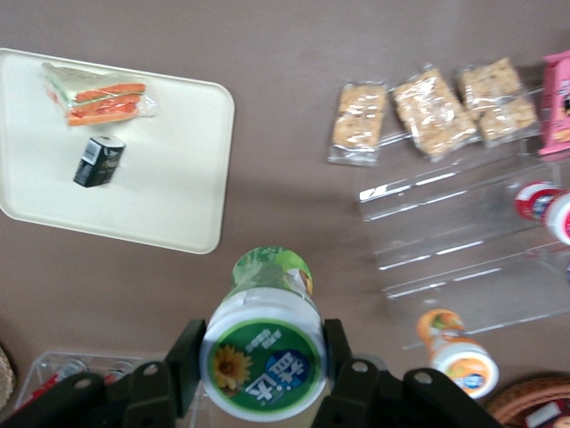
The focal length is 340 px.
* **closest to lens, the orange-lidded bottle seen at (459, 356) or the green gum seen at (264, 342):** the green gum
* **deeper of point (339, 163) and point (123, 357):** point (123, 357)
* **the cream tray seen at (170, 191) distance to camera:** 0.548 m
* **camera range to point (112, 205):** 0.563 m
